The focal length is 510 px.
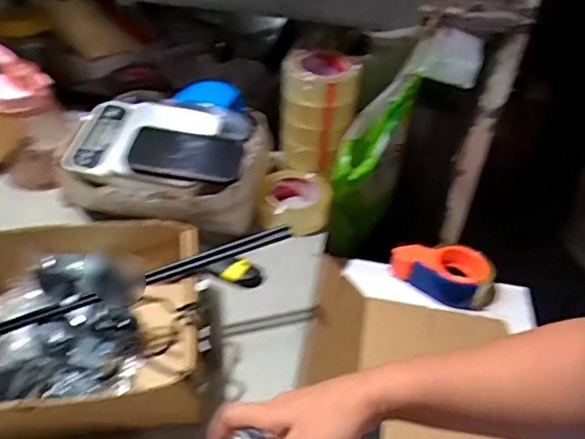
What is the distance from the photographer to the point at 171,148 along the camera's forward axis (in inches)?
30.13

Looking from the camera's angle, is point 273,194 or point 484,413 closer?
point 484,413

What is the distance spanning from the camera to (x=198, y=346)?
20.29 inches

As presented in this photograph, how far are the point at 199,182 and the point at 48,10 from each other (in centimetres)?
71.7

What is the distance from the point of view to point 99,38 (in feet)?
3.848

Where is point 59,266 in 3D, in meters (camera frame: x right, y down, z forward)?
(-0.284, 0.057, 0.628)

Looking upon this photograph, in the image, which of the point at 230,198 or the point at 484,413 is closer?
the point at 484,413

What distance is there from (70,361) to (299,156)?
47.3cm

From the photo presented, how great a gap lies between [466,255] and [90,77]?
927mm

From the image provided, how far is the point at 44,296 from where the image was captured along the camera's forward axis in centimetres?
63.1

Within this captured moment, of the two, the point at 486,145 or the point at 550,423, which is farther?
the point at 486,145

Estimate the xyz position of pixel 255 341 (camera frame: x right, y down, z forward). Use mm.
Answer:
(-45, 150, 632)

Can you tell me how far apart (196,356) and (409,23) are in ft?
1.860

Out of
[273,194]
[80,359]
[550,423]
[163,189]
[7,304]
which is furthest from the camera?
[273,194]

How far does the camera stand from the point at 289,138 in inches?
33.42

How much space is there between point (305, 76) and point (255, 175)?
0.166m

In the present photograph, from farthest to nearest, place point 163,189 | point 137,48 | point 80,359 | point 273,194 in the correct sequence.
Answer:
point 137,48, point 273,194, point 163,189, point 80,359

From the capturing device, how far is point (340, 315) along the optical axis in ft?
2.417

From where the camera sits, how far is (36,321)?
1.874 feet

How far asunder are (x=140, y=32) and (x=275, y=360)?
967 millimetres

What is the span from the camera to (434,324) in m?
0.779

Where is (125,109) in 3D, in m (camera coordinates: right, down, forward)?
(-0.269, -0.178, 0.827)

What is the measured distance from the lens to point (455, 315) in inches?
30.97
